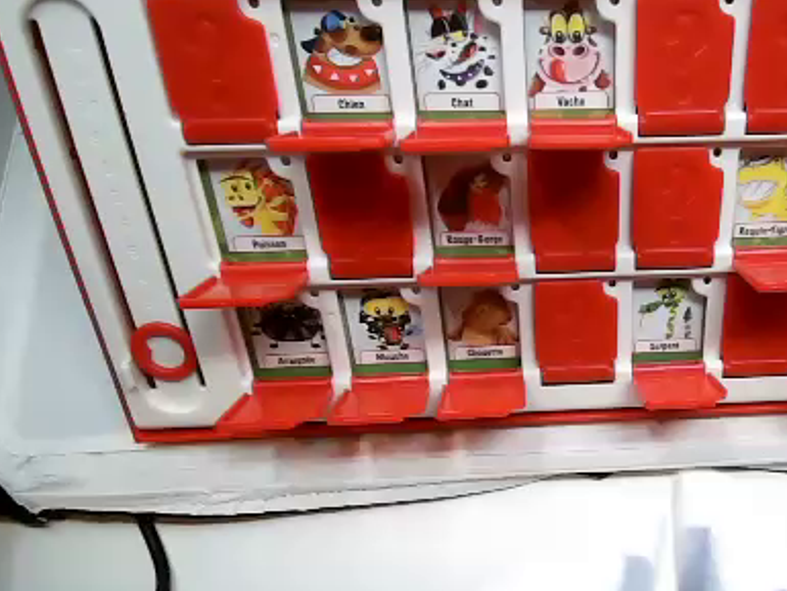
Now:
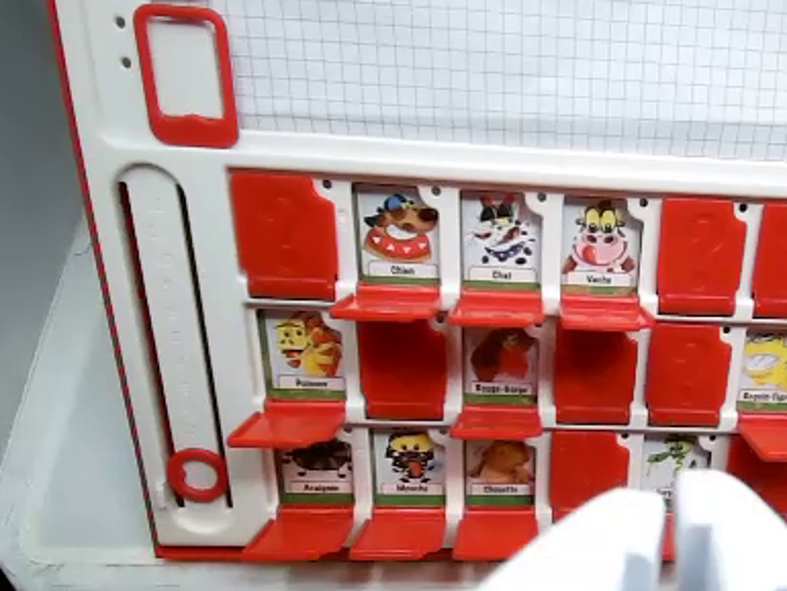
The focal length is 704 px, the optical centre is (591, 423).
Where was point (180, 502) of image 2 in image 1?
[151, 382]
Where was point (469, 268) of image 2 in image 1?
[424, 96]
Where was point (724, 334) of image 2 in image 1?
[714, 157]
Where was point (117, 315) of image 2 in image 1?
[49, 176]
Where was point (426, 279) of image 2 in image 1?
[377, 112]
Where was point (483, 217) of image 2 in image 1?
[434, 32]
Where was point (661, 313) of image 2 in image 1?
[642, 136]
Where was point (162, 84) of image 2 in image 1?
out of view
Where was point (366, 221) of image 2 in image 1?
[304, 46]
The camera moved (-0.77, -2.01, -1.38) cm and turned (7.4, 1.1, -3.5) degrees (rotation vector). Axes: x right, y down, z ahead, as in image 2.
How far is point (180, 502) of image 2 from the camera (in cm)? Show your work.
In image 1: (151, 382)
Lens distortion: small
Corrected for the turn = (151, 382) rotated by (-7.4, -1.1, 3.5) degrees = (133, 446)
Parallax in y = 446 - 502 = -56 px
Pixels from centre = 446 - 423 = 23 px
Depth = (focal length × move down - pixels from centre × move ahead) / parallax = (704 × (-2.01) - 23 × (-1.38)) / (-56) = (-1415.04 - (-31.74)) / (-56) = -1383.3 / (-56) = 24.7 cm
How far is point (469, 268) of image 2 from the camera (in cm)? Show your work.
In image 1: (424, 96)
Lens distortion: small
Corrected for the turn = (424, 96) rotated by (-7.4, -1.1, 3.5) degrees = (435, 190)
Parallax in y = 190 - 268 = -78 px
Pixels from centre = 190 - 423 = -233 px
Depth = (focal length × move down - pixels from centre × move ahead) / parallax = (704 × (-2.01) - (-233) × (-1.38)) / (-78) = (-1415.04 - 321.54) / (-78) = -1736.58 / (-78) = 22.3 cm
